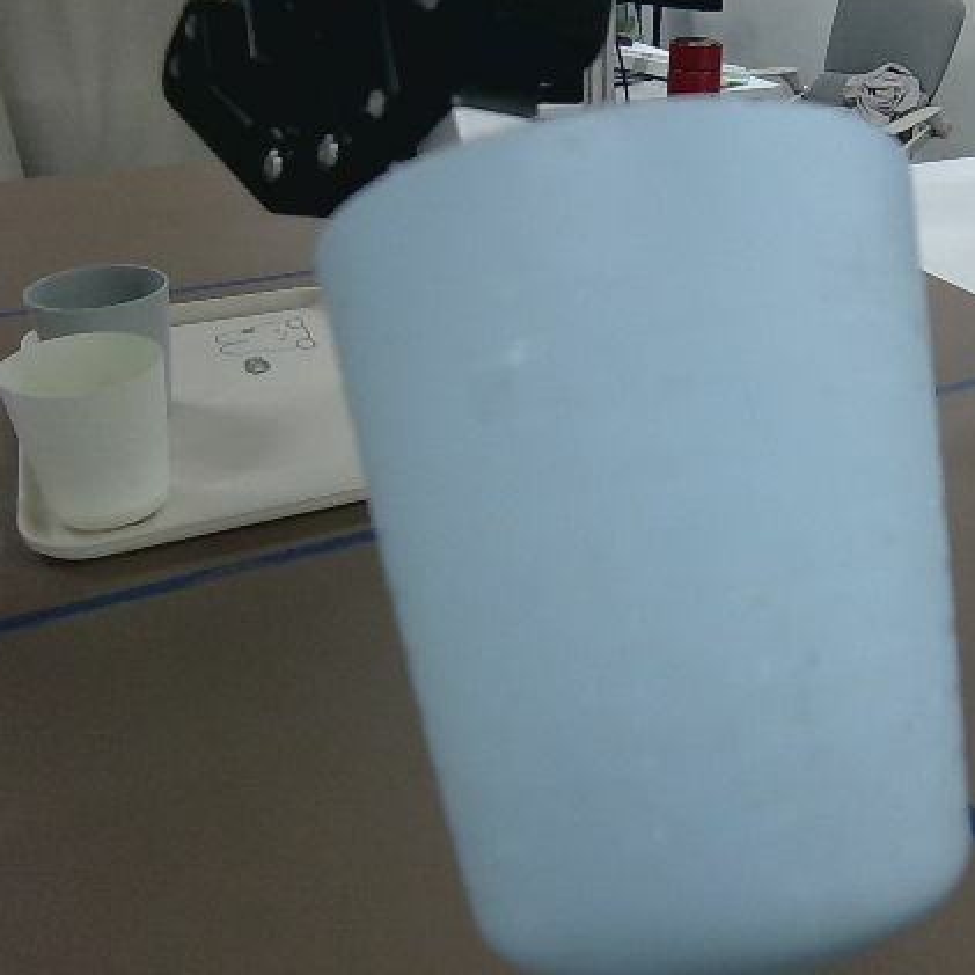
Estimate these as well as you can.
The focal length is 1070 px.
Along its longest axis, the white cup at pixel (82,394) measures 0.10 meters.
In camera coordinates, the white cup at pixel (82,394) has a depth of 0.50 meters.
